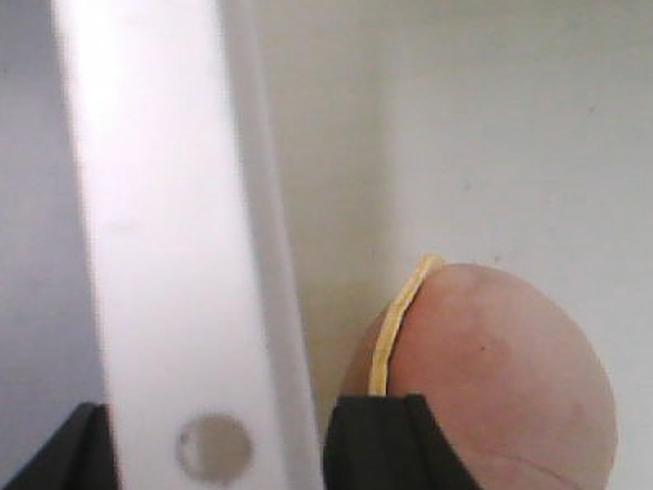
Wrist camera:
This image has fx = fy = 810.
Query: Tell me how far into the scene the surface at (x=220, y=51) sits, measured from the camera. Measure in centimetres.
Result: approximately 7.4 centimeters
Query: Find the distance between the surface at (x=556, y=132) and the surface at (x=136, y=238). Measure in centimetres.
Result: approximately 26.2 centimeters
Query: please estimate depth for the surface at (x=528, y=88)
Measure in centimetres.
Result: approximately 31.2 centimeters
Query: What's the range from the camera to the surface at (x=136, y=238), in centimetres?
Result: approximately 7.4 centimeters
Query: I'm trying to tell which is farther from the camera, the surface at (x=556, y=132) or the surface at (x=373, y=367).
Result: the surface at (x=556, y=132)
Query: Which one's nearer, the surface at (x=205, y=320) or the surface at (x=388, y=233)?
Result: the surface at (x=205, y=320)
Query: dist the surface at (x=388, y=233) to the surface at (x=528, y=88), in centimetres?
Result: approximately 7.8 centimeters
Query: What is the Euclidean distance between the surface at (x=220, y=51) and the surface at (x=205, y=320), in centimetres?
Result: approximately 2.5 centimeters
